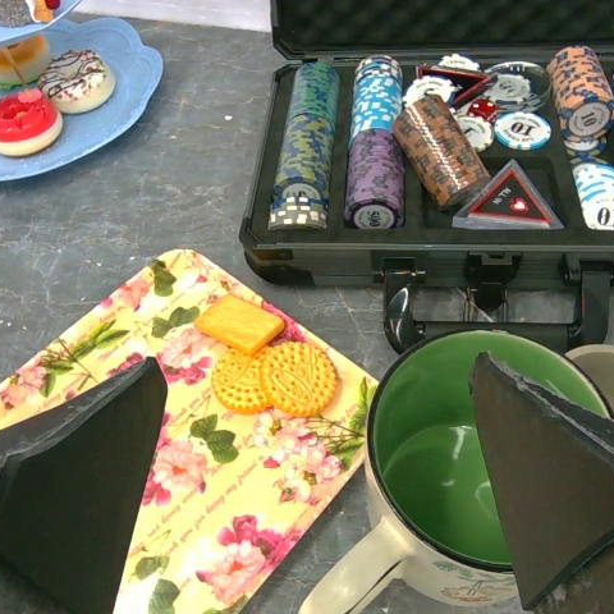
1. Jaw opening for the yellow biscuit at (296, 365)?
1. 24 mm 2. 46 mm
2.
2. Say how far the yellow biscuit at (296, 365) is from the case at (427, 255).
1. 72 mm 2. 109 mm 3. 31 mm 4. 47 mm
2.
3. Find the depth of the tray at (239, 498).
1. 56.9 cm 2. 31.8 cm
2.
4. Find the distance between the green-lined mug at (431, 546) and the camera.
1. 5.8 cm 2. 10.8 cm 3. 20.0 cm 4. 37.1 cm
3.
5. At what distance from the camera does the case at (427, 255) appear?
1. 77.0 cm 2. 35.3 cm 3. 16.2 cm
2.
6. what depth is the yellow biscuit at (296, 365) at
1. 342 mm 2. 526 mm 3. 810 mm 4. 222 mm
1.
